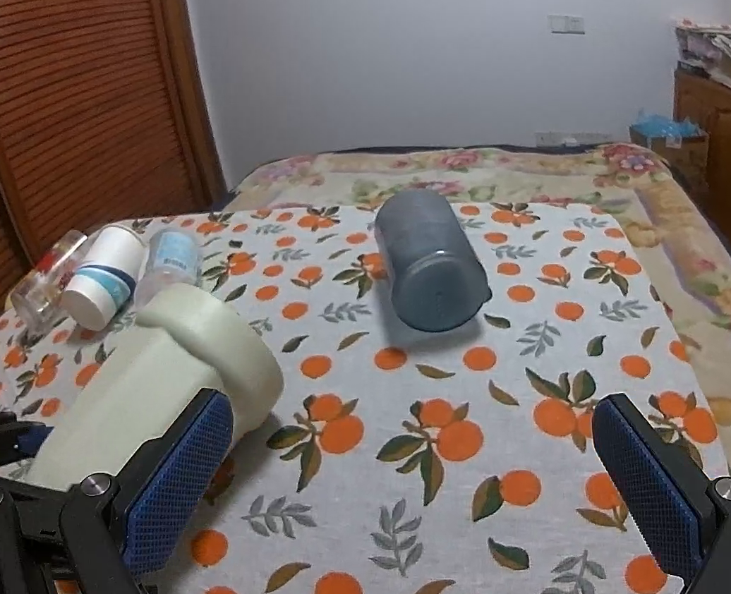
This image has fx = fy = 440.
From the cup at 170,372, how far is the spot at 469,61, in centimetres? 215.7 cm
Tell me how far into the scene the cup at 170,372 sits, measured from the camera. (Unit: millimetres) 183 mm
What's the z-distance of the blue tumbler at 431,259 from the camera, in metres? 0.262 m
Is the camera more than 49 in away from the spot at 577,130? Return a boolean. True
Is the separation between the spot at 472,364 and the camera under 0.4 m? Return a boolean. True
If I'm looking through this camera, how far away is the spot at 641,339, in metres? 0.248 m
